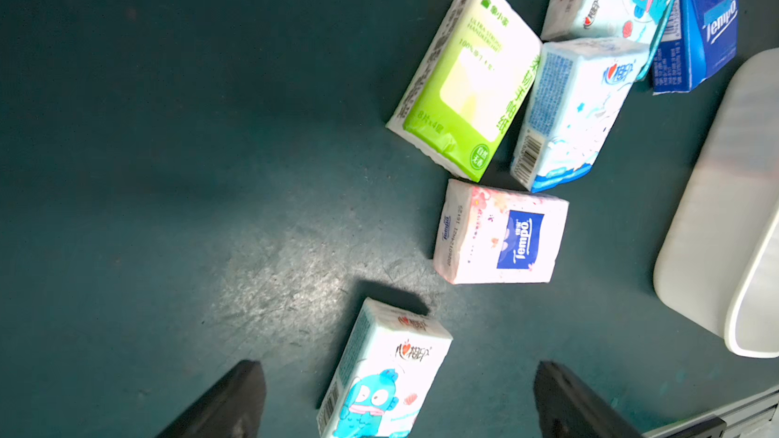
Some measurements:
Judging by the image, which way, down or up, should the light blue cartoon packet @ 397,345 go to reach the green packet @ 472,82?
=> Up
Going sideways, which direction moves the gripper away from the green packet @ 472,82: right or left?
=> Left
